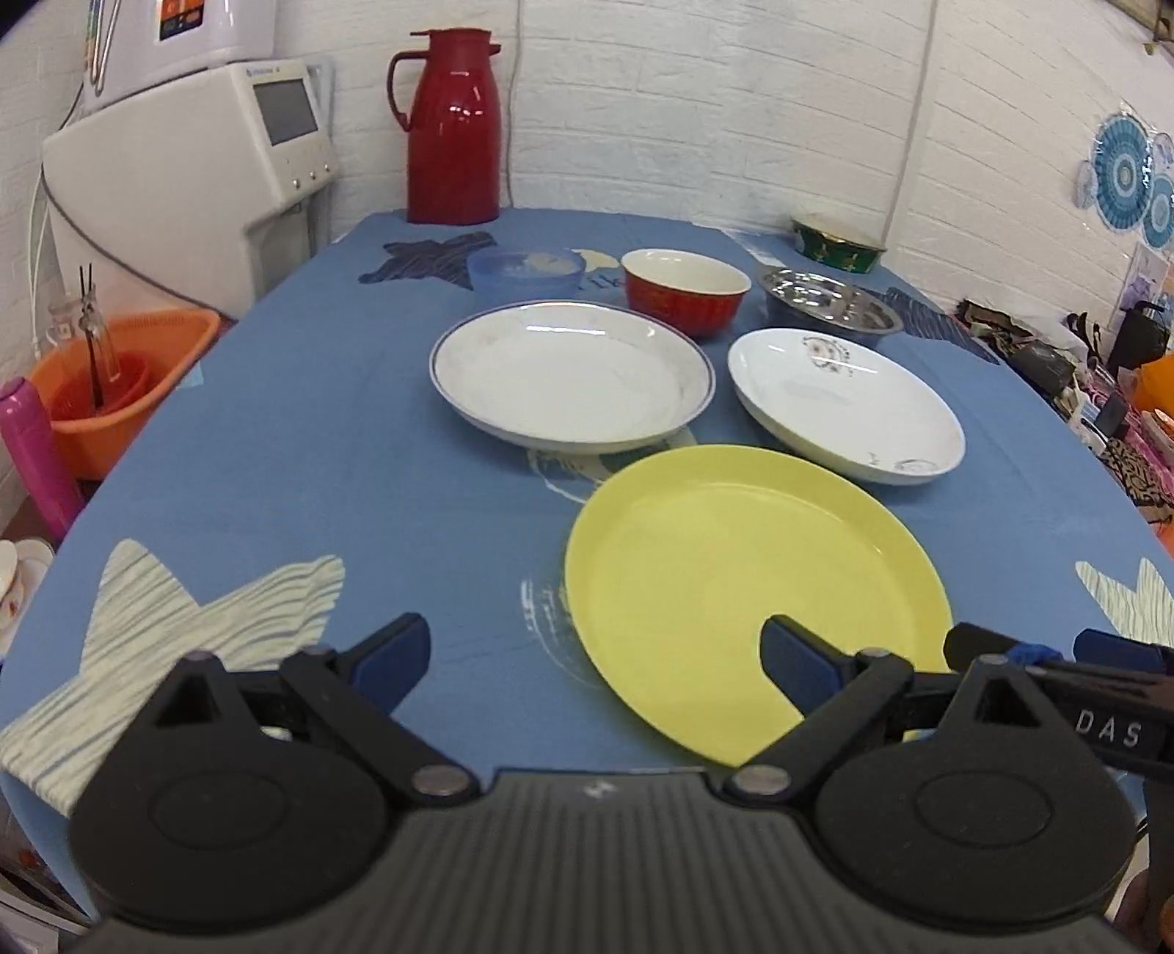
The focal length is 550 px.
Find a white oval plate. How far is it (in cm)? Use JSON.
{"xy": [548, 376], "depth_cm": 37.9}
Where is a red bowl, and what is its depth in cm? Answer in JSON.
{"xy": [690, 299], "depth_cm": 42.0}
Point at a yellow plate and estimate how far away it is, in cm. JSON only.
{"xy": [695, 544], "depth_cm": 27.7}
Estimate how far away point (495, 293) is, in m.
0.470
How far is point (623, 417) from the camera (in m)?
0.355
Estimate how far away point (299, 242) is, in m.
0.680
